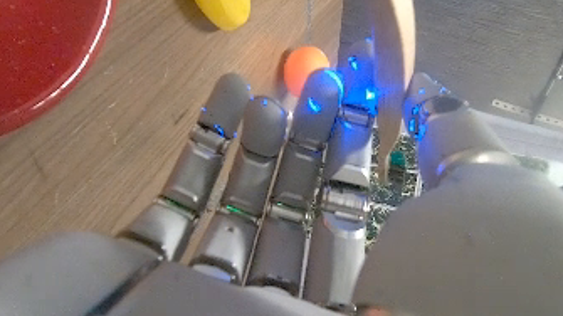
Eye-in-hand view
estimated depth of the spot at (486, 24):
70 inches
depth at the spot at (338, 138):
5 inches
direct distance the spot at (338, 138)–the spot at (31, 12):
7 inches
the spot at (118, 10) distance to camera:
11 inches
